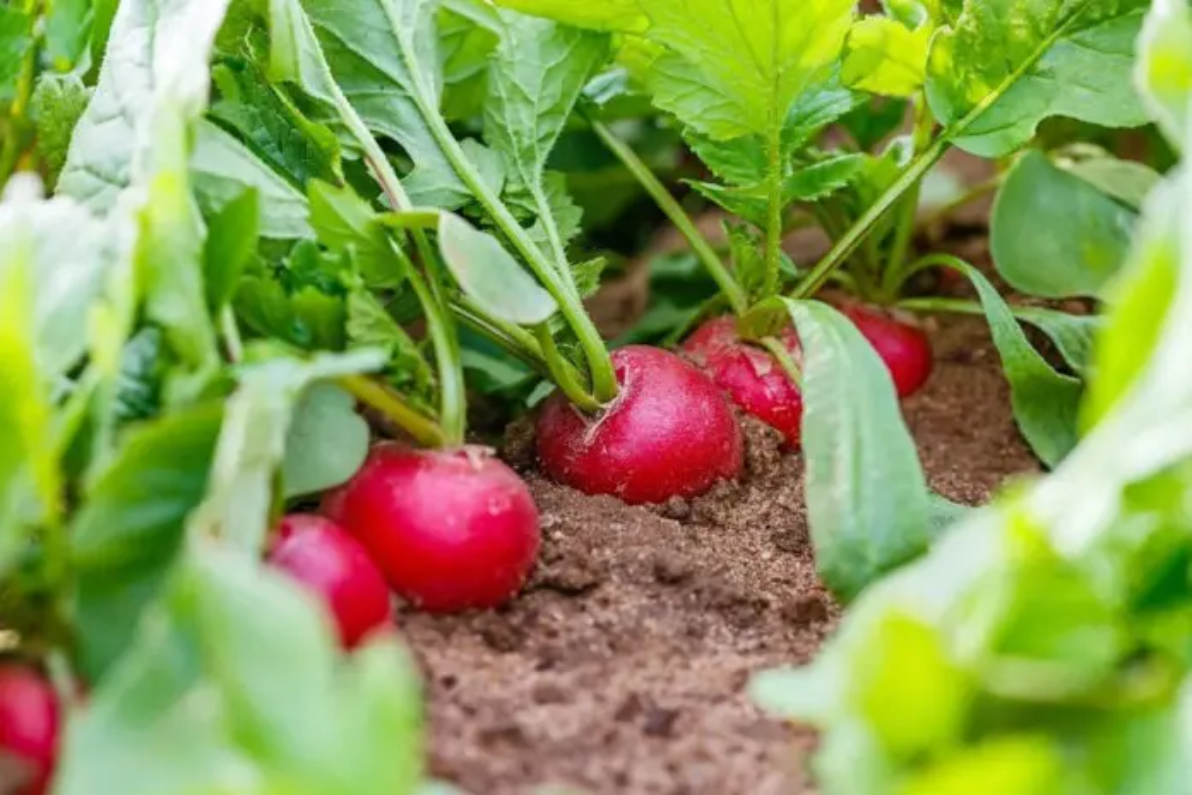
Q1. Estimate depth: the radish seen at (442, 525). Roughly is fine.
A1. 34 cm

Q2. Does the width of the radish seen at (442, 525) exceed 1 cm? (Y/N)
A2. Y

Q3. Measure the plant stalk seen at (531, 257) to the radish seen at (442, 525), straight line. Roughly is fine.
A3. 6 cm

